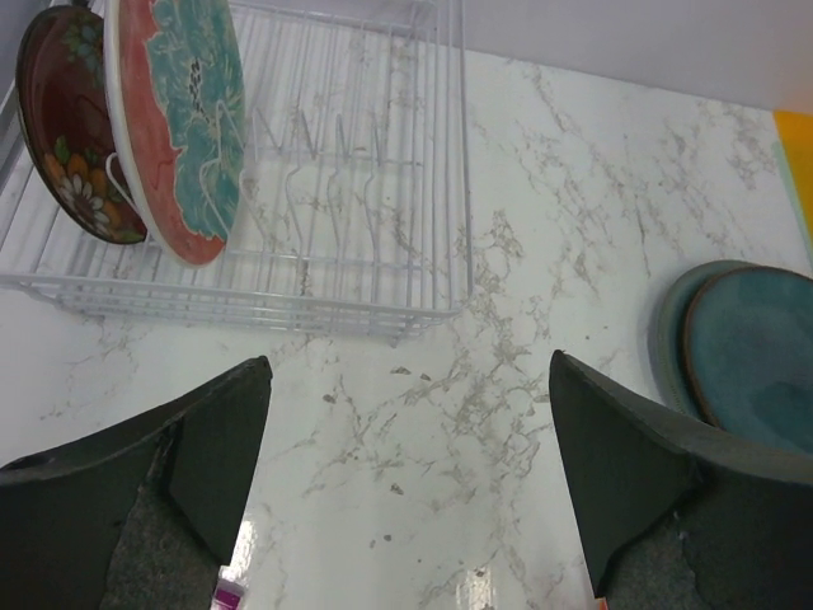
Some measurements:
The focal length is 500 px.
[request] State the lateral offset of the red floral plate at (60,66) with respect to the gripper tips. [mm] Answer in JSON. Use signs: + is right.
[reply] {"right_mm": -230}
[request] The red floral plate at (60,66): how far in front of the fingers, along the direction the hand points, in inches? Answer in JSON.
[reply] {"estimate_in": 9.7}
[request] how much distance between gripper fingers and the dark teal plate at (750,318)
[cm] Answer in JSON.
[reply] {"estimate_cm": 44.9}
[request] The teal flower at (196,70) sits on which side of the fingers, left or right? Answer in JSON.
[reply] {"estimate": "left"}
